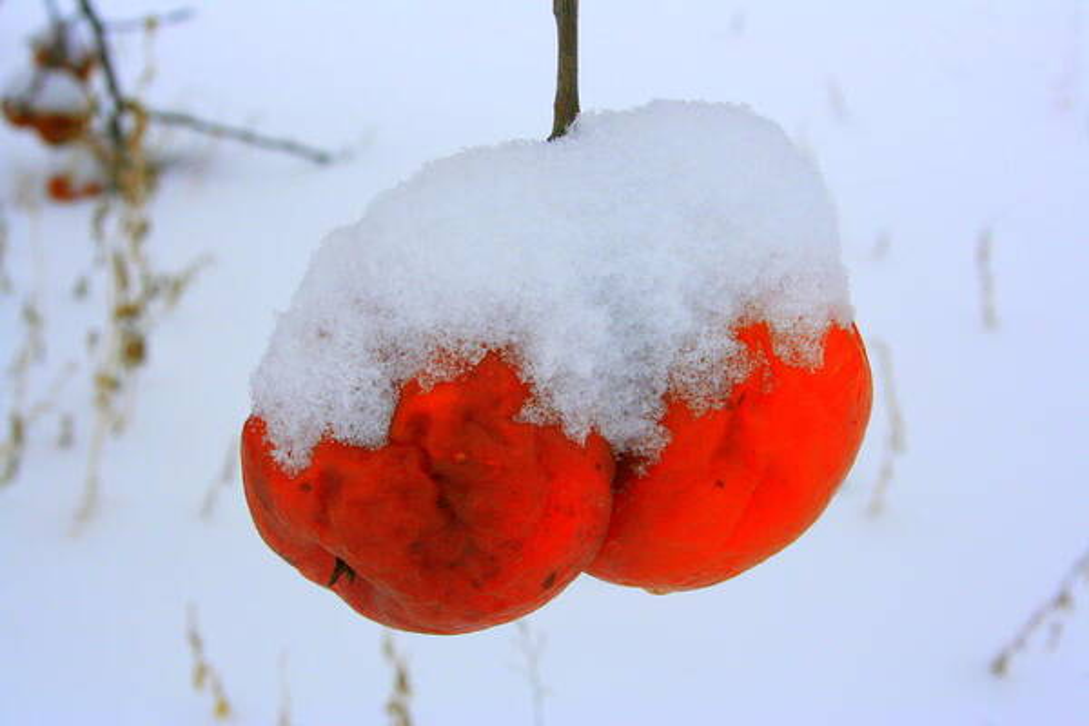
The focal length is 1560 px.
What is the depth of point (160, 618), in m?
0.673
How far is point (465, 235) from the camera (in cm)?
29.1
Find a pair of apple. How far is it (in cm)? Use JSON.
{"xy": [558, 492], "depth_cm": 28.4}
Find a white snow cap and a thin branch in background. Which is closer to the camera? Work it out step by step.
White snow cap: pixel (563, 276), depth: about 28.9 cm
Thin branch in background: pixel (240, 135), depth: about 94.7 cm
Compare the depths: 28.9 < 94.7
Answer: white snow cap
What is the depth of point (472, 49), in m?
1.174
